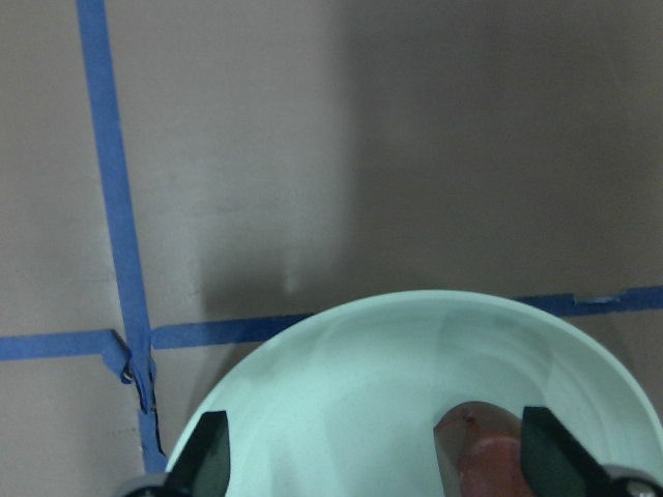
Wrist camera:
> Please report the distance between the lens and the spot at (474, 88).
about 18.0 cm
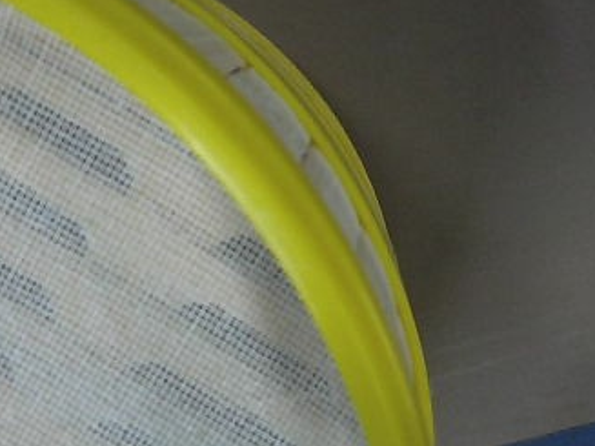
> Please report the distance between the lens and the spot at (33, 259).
about 15.9 cm
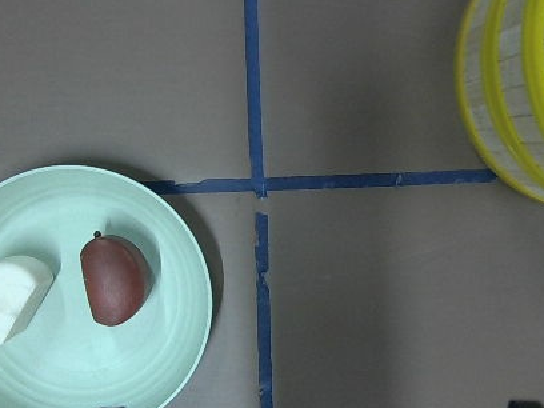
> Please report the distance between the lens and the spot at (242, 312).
about 47.4 cm
